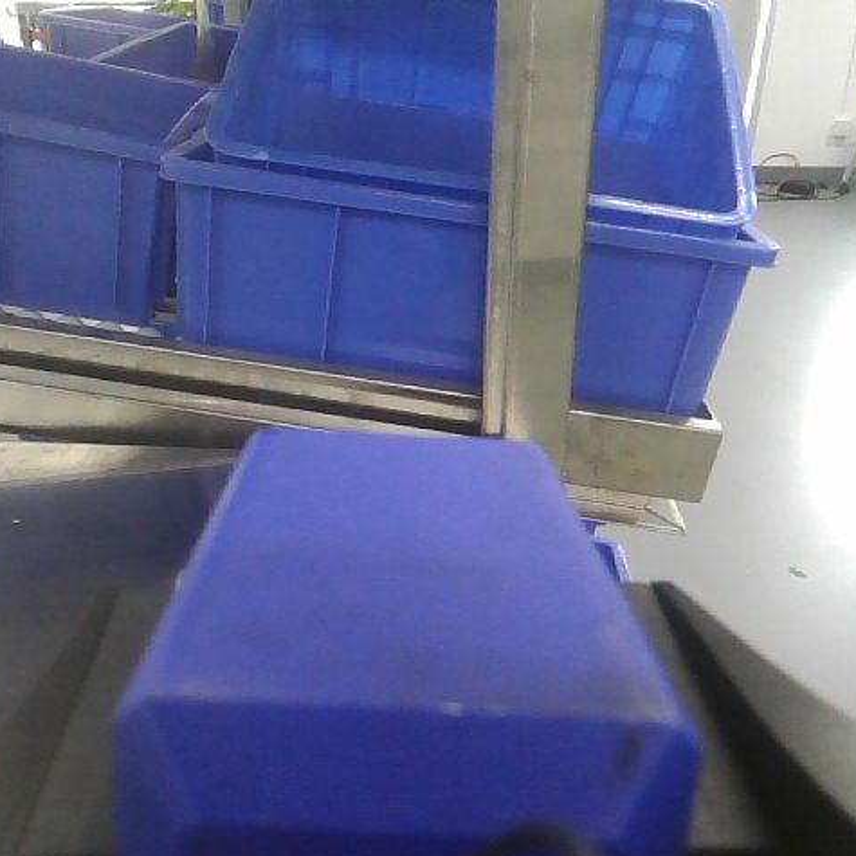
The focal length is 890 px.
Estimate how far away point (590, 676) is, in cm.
7.2
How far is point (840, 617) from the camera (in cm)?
158.1
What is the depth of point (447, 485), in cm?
10.4
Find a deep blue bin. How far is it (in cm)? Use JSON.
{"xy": [399, 665], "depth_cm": 7.3}
